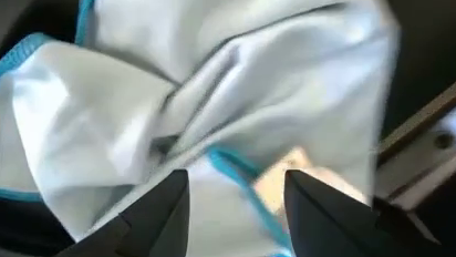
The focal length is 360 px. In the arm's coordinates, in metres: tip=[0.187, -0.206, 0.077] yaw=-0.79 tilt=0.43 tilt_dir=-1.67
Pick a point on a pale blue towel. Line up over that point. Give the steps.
Pale blue towel: pixel (179, 109)
Going straight down, the gripper lands at: (184, 70)
Gap right in the image ~ -0.004 m
Gap up in the image ~ -0.017 m
Image right, in the arm's axes = (cos(yaw), sin(yaw)) = (cos(-0.79), sin(-0.79)) = (0.704, -0.710)
Image up, in the arm's axes = (-sin(yaw), cos(yaw)) = (0.710, 0.704)
Move = gap right * image right + gap up * image up = -0.004 * (0.704, -0.710) + (-0.017) * (0.710, 0.704) = (-0.015, -0.009) m
Target = tip + move = (0.187, -0.206) + (-0.015, -0.009) = (0.172, -0.215) m
Length of the move = sqrt((-0.015)**2 + (-0.009)**2) = 0.017 m
Lined up already (within 0.02 m)? 0.017 < 0.02, so yes
